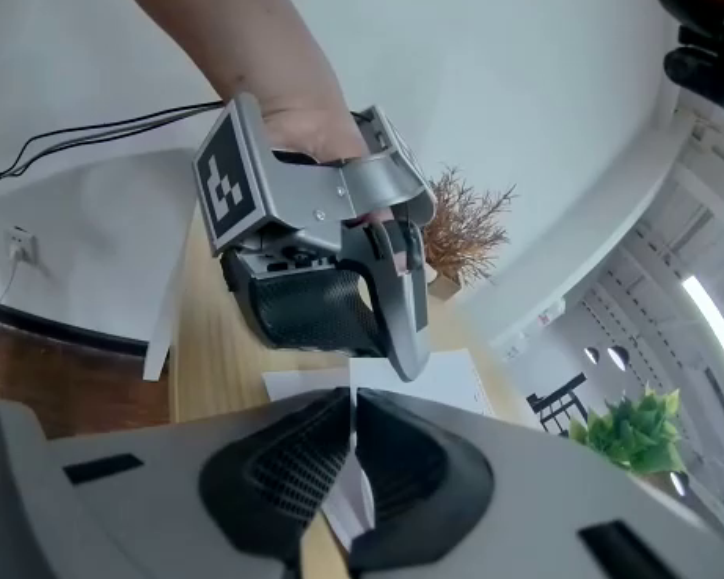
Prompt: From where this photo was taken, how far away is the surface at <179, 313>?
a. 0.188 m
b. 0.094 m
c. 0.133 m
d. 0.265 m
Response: c

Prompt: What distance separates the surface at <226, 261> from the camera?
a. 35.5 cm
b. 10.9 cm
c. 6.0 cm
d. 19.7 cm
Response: b

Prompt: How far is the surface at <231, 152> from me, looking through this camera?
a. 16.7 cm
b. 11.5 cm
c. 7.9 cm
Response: c

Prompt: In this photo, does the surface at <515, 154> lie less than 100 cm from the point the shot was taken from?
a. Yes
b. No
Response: a

